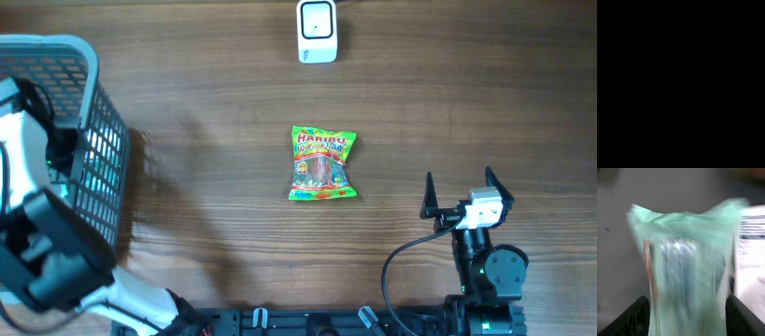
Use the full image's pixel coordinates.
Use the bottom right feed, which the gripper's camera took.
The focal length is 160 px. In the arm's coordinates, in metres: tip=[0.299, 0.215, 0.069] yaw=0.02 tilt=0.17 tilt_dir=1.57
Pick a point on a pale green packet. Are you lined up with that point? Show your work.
Pale green packet: at (684, 252)
Spot straight below the gripper: (687, 274)
Gap right in the picture ≈ -0.003 m
Gap up in the picture ≈ 0.019 m
Picture right, in the arm's axes = (cos(yaw), sin(yaw)) = (cos(0.02), sin(0.02)) = (1.000, 0.020)
Picture up, in the arm's axes = (-sin(yaw), cos(yaw)) = (-0.020, 1.000)
Move = gap right × picture right + gap up × picture up = -0.003 × (1.000, 0.020) + 0.019 × (-0.020, 1.000) = (-0.003, 0.019) m
New position = tip + move = (0.299, 0.215) + (-0.003, 0.019) = (0.296, 0.234) m
Distance to move = √((-0.003)² + 0.019²) = 0.019 m
Lined up (within 0.02 m)? 0.019 < 0.02, so yes
